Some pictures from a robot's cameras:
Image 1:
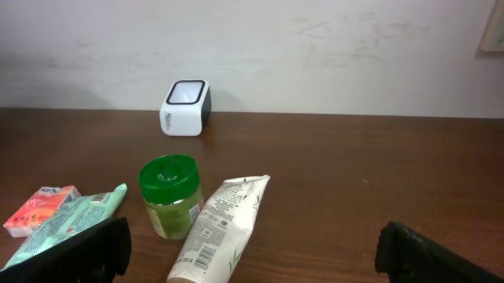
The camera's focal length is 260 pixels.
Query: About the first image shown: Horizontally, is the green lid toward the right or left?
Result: left
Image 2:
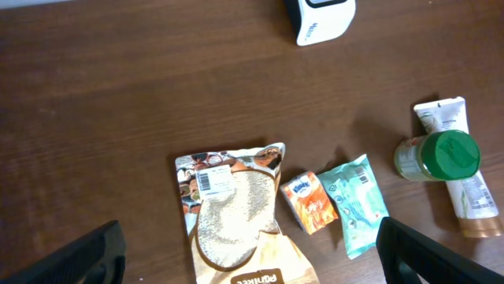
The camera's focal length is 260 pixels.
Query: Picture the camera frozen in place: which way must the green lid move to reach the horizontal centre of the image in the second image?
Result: left
